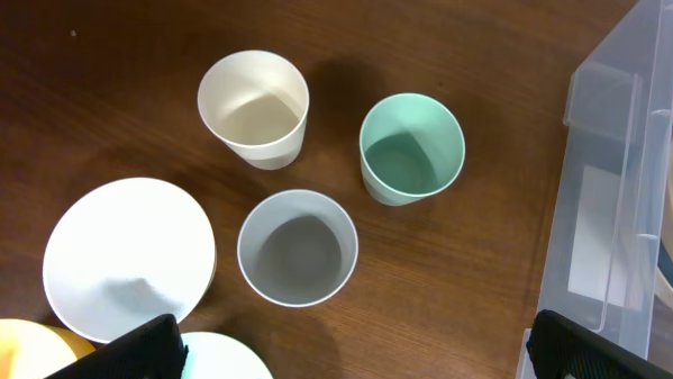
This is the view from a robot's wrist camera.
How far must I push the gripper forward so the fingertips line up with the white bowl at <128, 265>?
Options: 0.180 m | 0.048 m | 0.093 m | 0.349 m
0.180 m
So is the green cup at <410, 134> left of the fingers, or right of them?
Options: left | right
right
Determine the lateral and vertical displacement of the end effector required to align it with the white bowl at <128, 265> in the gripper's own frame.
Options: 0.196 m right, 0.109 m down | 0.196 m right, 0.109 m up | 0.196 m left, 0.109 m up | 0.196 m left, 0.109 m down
0.196 m left, 0.109 m down
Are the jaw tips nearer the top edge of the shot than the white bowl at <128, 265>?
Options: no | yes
no
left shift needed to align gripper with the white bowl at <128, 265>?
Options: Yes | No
Yes
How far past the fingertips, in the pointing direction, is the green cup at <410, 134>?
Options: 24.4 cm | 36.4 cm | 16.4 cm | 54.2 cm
24.4 cm
